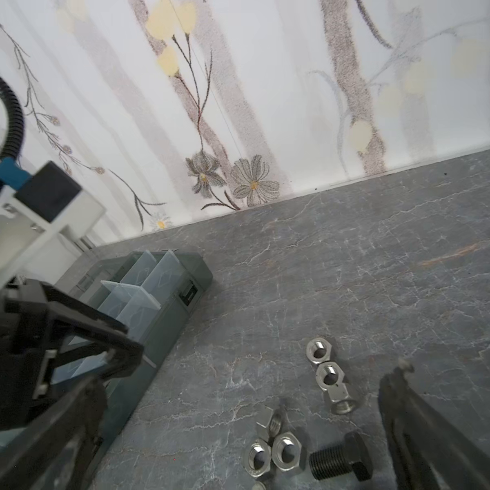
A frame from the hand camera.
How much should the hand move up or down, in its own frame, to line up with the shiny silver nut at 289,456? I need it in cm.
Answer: 16.2 cm down
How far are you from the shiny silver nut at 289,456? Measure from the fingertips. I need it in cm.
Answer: 18.0 cm
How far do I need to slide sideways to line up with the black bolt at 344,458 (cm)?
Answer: 7.6 cm to the right
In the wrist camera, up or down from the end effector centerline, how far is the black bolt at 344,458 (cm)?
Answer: 13.0 cm down
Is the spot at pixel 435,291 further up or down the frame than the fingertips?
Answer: up
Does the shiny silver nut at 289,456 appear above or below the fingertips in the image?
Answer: below
